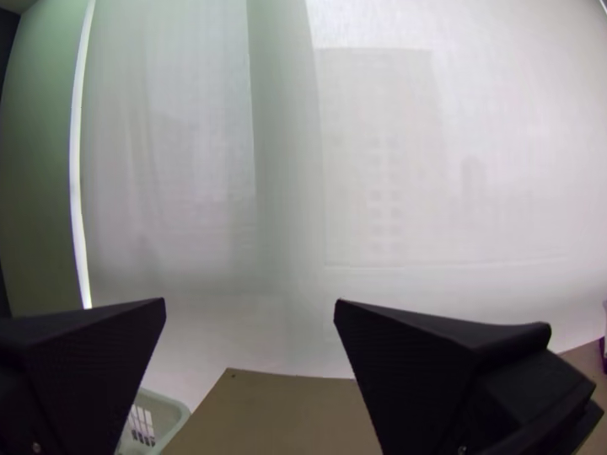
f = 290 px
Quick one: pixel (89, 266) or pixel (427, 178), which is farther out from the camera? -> Pixel (89, 266)
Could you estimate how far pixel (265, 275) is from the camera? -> About 54.4 cm
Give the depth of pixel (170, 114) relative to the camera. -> About 53.1 cm
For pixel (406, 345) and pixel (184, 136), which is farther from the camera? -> Pixel (184, 136)
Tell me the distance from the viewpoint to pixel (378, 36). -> About 47.5 cm
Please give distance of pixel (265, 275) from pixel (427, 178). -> About 35.4 cm
